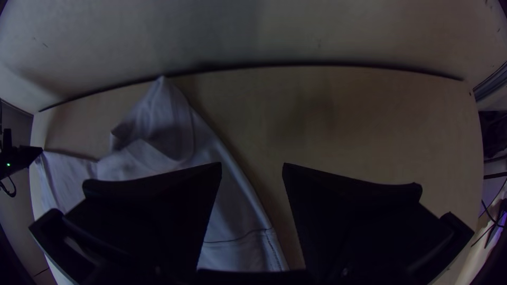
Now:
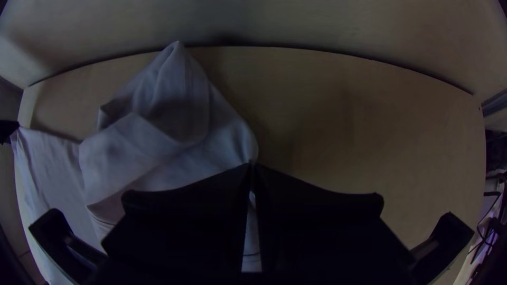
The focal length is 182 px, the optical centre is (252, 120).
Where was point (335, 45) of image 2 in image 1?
[305, 57]
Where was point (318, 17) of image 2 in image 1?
[282, 35]
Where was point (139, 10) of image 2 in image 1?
[130, 47]
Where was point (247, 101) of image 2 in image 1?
[225, 119]
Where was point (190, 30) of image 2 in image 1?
[176, 61]
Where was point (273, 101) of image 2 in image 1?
[247, 117]
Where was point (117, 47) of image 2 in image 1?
[117, 77]
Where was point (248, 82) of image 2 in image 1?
[225, 103]
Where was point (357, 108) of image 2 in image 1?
[324, 115]
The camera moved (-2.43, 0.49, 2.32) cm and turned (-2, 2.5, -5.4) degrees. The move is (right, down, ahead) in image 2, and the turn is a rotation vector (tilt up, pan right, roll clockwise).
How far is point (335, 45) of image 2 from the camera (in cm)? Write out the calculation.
In image 1: (305, 57)
Lens distortion: too large to triangulate
Depth ≈ 13.9 cm
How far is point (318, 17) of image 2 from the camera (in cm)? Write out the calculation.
In image 1: (282, 35)
Lens distortion: too large to triangulate
Depth ≈ 11.6 cm
